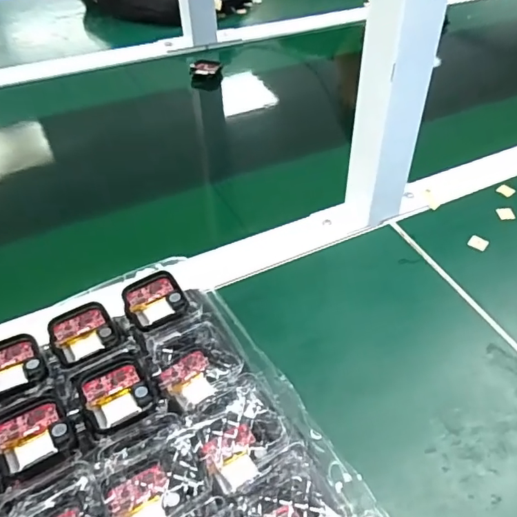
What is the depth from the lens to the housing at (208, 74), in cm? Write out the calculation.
Opposite edges: (190, 74), (222, 74)
Real span parallel to the image plane ≈ 4.5 cm
Span in the image = 222 - 190 = 32 px
Focal length ≈ 490 px
Depth = focal length · real span / span in the image = 490 · 4.5 / 32 = 68.9 cm
